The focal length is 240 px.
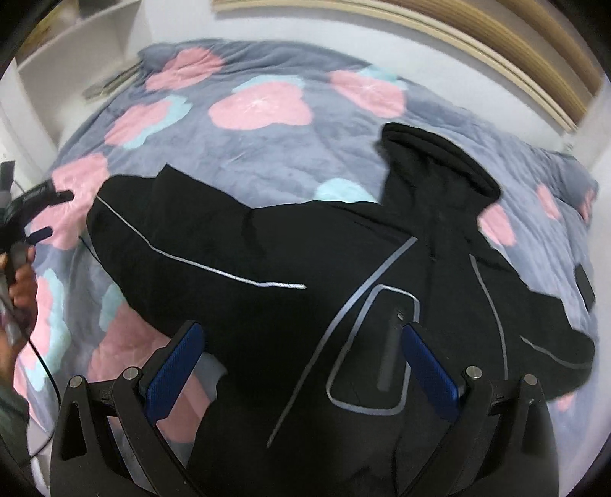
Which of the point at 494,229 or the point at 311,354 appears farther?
the point at 494,229

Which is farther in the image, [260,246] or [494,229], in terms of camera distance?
[494,229]

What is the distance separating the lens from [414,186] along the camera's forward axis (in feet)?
1.206

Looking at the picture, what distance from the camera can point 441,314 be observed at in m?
0.301

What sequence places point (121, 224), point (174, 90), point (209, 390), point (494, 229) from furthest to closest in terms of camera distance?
1. point (174, 90)
2. point (494, 229)
3. point (121, 224)
4. point (209, 390)

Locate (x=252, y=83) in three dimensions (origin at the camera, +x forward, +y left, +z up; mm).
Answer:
(508, 139, 468)

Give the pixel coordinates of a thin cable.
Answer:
[46,367]

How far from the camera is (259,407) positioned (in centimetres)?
23.2

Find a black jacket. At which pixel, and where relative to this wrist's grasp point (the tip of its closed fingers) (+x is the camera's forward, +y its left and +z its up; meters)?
(290,245), offset (0.192, 0.019, 0.051)

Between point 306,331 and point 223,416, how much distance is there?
0.491 feet

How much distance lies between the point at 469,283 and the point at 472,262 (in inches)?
1.66

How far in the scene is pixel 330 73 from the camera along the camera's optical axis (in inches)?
20.94

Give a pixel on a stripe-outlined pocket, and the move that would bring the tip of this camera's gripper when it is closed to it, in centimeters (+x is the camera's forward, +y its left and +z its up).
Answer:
(374, 344), offset (14.9, -8.9, -7.6)

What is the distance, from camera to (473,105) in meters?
0.525

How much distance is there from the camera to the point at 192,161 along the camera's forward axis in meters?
0.387

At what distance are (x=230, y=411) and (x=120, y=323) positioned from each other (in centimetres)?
20.4

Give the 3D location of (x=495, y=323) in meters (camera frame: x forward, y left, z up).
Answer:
(0.295, -0.328, -0.116)

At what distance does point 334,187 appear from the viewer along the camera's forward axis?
38.1cm

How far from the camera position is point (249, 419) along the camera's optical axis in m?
0.223

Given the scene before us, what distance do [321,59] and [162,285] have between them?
2.394 feet
